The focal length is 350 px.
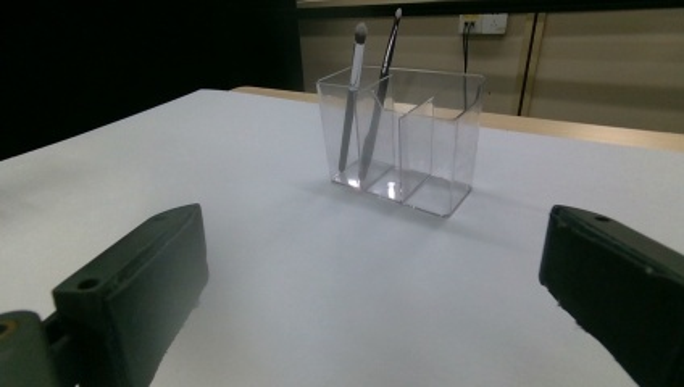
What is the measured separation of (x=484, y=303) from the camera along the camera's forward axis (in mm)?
212

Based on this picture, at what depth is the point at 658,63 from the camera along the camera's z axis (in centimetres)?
113.2

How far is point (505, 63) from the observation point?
1.37 m

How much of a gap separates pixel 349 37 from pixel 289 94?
1081 mm

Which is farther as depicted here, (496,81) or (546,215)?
(496,81)

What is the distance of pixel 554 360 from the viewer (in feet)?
0.58

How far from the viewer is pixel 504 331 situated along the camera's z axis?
19.5cm

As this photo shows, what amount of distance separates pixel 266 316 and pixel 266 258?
2.17 inches

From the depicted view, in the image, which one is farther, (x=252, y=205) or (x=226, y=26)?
(x=226, y=26)

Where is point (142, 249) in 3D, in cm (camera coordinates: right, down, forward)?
(-3.8, 1.1, 6.7)

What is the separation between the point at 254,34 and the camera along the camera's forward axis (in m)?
1.22

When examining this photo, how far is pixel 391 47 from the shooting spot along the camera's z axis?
1.013 feet

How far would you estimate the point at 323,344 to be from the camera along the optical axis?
0.20 meters

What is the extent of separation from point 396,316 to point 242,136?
0.35m

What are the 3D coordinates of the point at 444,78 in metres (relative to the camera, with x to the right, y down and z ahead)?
(0.084, -0.094, 0.287)

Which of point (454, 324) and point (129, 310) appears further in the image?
point (454, 324)

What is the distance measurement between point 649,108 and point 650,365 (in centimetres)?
155.3
